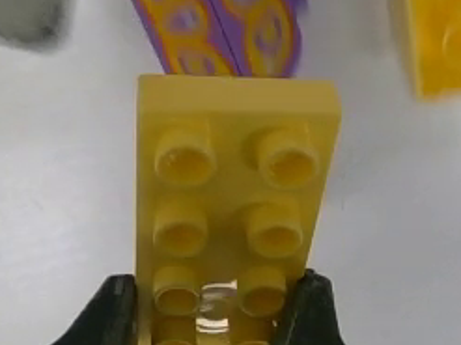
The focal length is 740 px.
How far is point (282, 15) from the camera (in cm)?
19.5
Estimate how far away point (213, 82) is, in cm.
10.8
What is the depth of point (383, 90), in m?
0.238
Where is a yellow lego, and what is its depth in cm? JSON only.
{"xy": [236, 151], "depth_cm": 10.9}
